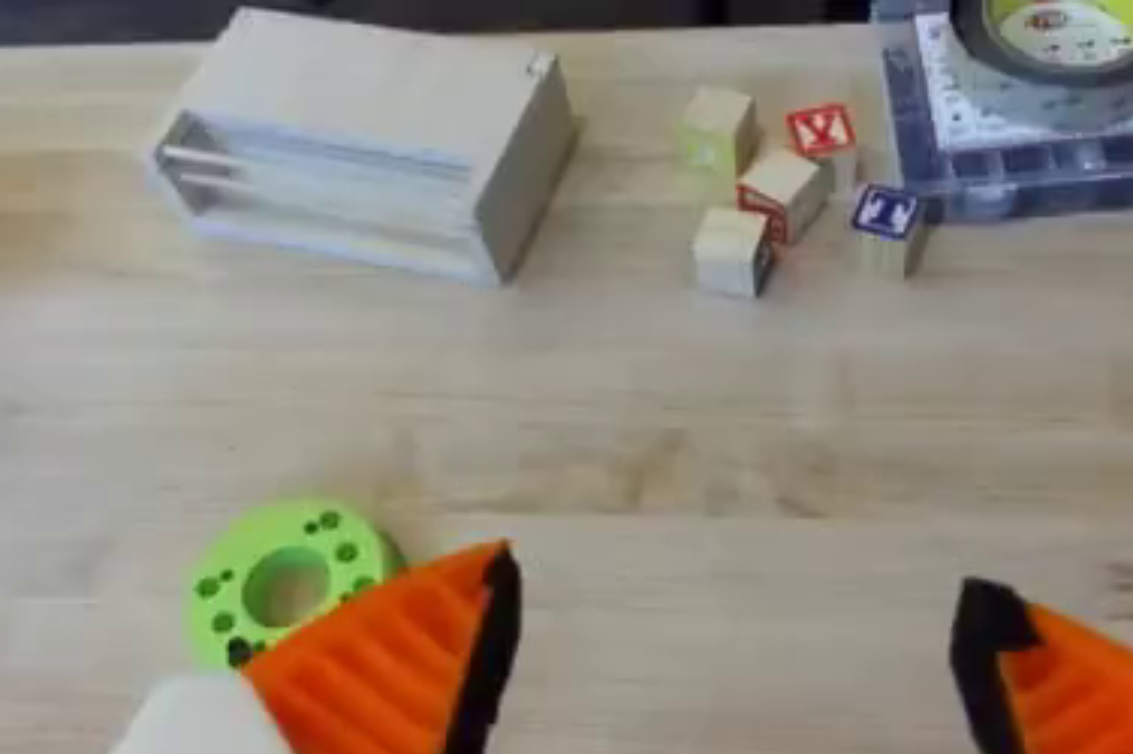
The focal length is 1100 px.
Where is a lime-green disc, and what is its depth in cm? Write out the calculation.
Pixel: (299, 556)
Edge pixels: (188, 622), (365, 519)
Apparent size = sqrt((365 - 188)**2 + (622 - 519)**2) = 205 px
True size ~ 8.4 cm
Distance from the camera = focal length * true size / apparent size = 1100 * 8.4 / 205 = 45.1 cm
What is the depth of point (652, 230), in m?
0.565
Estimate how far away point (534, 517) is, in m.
0.495
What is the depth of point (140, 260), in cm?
58.3
